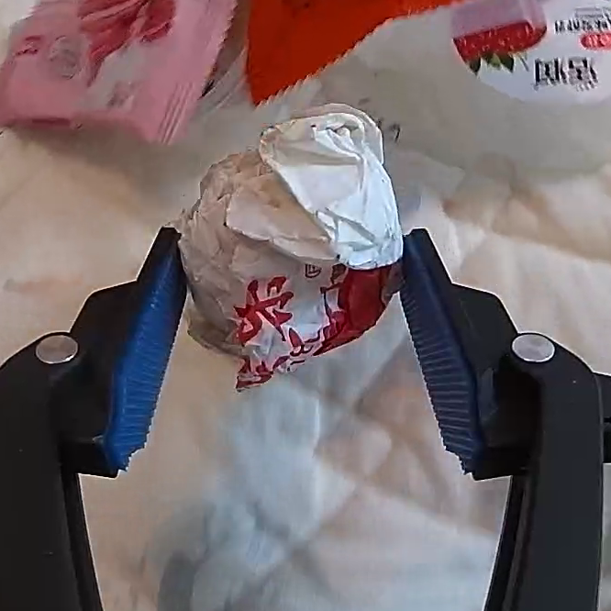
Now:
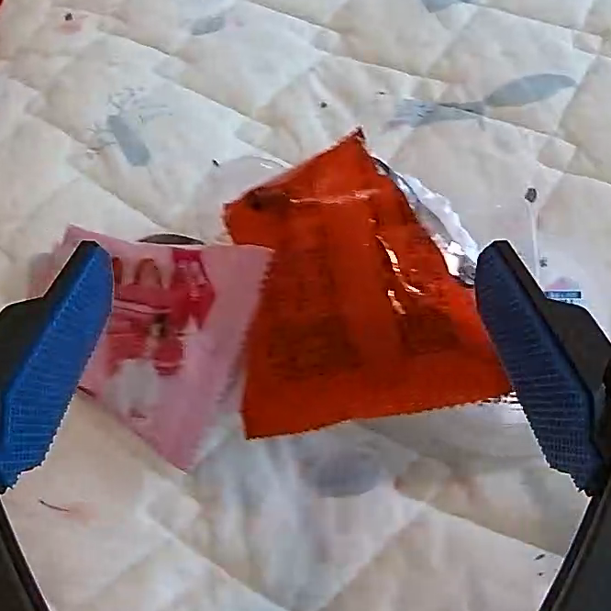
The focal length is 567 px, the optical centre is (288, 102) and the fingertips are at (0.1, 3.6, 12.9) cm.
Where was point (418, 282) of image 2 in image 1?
out of view
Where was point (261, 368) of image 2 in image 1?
[268, 0]
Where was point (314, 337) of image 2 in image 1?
out of view
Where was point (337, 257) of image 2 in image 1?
out of view
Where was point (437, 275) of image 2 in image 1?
out of view
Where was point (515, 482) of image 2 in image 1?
[591, 192]
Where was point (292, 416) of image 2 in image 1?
[306, 54]
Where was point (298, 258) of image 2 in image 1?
out of view
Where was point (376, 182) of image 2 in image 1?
out of view
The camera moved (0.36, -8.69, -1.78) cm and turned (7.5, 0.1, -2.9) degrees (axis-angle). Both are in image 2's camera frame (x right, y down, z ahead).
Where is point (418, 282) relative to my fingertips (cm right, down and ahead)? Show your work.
Same point in image 1: out of view, so can't triangulate
Depth by eye ~ 14.7 cm
Right of the camera ~ 3.6 cm
Down from the camera ~ 4.9 cm
From the fingertips = (right, down, depth) - fingertips = (3.6, 4.9, 14.7) - (0.1, 3.6, 12.9) = (3.5, 1.3, 1.8) cm
Between the fingers? maybe
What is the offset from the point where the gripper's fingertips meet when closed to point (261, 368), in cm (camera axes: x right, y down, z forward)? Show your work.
Same point in image 1: (268, 0)
Lens distortion: too large to triangulate
Depth by eye ~ 15.6 cm
Right of the camera ~ -0.8 cm
Down from the camera ~ 8.0 cm
From the fingertips = (right, down, depth) - fingertips = (-0.8, 8.0, 15.6) - (0.1, 3.6, 12.9) = (-0.9, 4.4, 2.7) cm
Between the fingers? no
